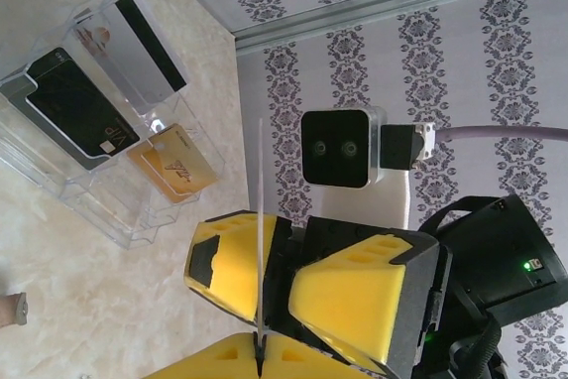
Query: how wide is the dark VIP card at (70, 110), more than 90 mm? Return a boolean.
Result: false
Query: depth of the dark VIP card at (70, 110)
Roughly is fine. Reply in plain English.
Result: 290 mm, roughly.
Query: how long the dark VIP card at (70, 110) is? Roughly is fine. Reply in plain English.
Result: Somewhere around 91 mm.
